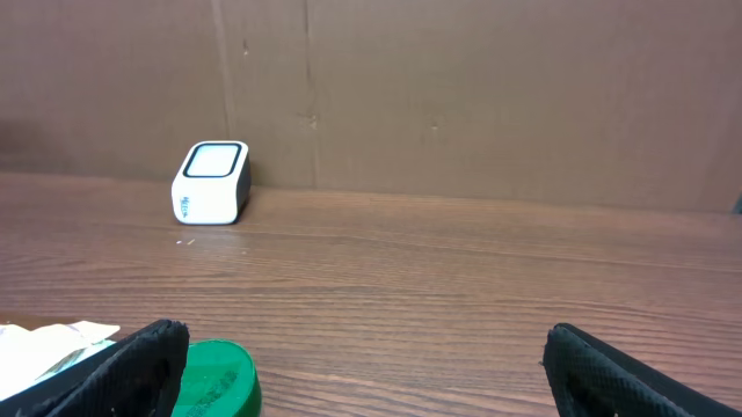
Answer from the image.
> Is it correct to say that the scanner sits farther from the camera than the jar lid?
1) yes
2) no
1) yes
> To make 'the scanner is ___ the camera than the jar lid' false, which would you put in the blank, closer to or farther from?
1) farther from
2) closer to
2) closer to
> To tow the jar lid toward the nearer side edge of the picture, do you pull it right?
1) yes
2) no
2) no
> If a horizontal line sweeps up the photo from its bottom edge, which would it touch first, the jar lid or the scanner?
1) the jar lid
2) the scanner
1) the jar lid
